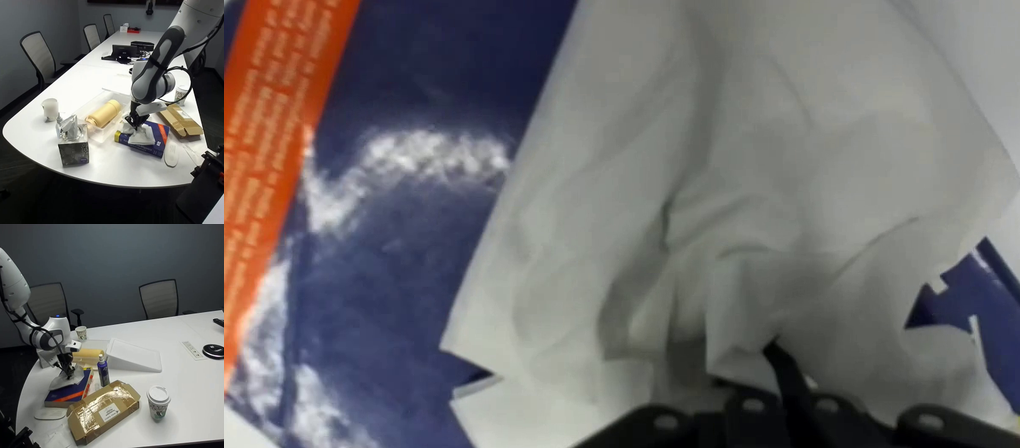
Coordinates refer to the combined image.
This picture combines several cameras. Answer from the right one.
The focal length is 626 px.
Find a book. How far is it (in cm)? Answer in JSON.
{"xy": [386, 281], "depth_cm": 15.5}
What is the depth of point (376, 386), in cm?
16.3
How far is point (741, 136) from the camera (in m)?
0.149
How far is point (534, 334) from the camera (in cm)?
15.4
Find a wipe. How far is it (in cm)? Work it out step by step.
Pixel: (751, 180)
Opposite edges: (502, 191), (998, 217)
Size in the image = sqrt((998 - 502)**2 + (217 - 191)**2) = 497 px
Physical size ~ 12.0 cm
Depth = focal length * physical size / size in the image = 626 * 12.0 / 497 = 15.1 cm
